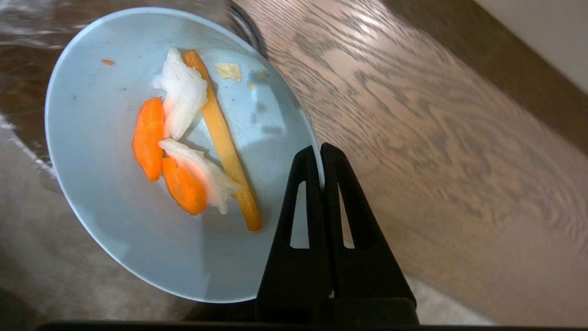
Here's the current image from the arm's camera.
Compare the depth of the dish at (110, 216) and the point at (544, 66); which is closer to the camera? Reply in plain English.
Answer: Between the dish at (110, 216) and the point at (544, 66), the one that comes first in depth is the dish at (110, 216).
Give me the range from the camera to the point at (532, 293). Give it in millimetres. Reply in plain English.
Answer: In camera coordinates, the point at (532, 293) has a depth of 744 mm.
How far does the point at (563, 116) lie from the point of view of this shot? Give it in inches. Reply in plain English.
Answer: The range from the camera to the point at (563, 116) is 21.9 in.
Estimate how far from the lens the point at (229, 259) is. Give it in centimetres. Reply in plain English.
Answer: Along the camera's viewing axis, the point at (229, 259) is 15.0 cm out.
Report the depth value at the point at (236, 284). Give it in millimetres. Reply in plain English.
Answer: Measured from the camera, the point at (236, 284) is 138 mm away.
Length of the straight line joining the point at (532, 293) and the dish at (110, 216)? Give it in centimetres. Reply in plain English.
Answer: Between the point at (532, 293) and the dish at (110, 216), the distance is 96.1 cm.
